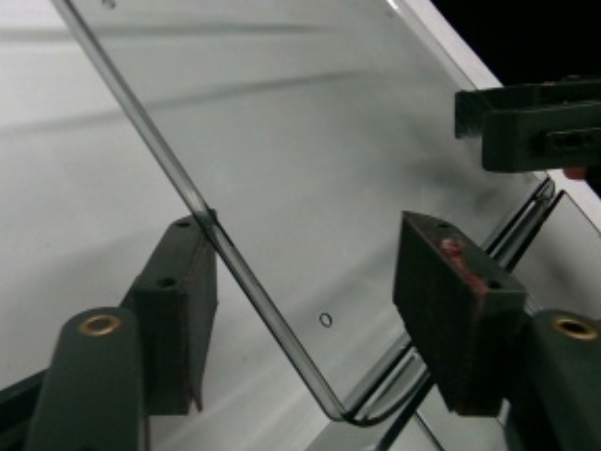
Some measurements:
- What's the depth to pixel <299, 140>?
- About 280 mm.
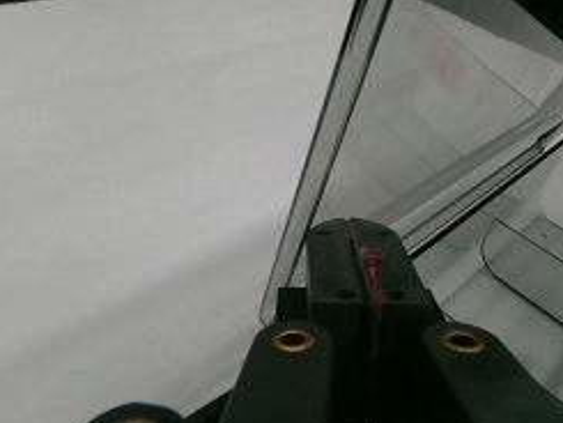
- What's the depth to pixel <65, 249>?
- About 253 mm.
